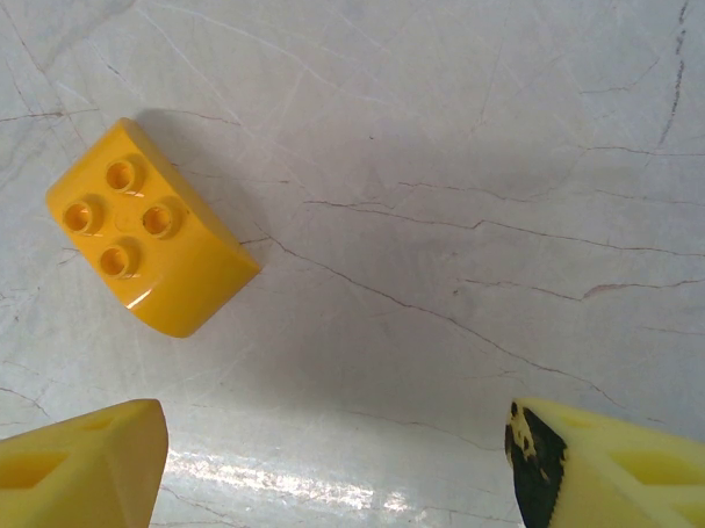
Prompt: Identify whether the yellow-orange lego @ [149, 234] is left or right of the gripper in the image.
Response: left

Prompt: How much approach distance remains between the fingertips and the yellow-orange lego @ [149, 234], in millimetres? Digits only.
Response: 41

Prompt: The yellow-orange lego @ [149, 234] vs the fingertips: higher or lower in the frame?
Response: higher

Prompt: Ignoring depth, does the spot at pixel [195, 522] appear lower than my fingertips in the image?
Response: yes

